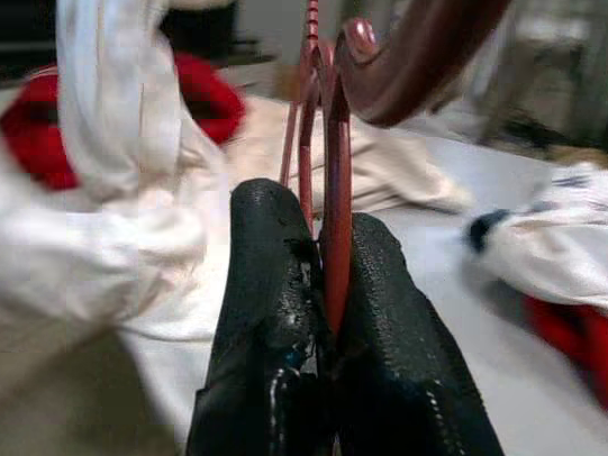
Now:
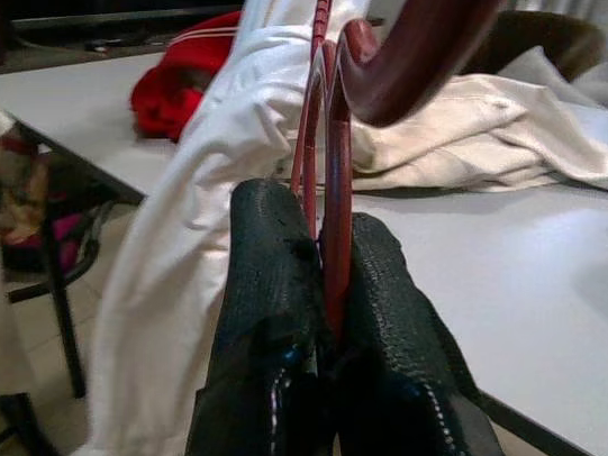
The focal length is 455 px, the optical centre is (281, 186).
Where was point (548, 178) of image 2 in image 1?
[390, 201]
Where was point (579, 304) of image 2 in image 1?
hidden
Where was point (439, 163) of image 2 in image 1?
hidden
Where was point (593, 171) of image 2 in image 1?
[430, 193]
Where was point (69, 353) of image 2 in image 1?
out of view
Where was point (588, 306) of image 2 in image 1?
hidden
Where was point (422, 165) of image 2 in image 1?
hidden
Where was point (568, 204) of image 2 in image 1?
[407, 224]
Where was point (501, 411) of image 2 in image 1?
hidden
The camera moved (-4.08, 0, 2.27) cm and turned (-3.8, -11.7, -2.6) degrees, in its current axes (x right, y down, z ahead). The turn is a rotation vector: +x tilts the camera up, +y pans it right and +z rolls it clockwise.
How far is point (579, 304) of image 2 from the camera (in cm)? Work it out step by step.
Same point in image 1: hidden, so can't triangulate
Depth ≈ 29.9 cm
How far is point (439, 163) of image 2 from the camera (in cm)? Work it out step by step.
Same point in image 1: hidden, so can't triangulate
Depth ≈ 40.2 cm
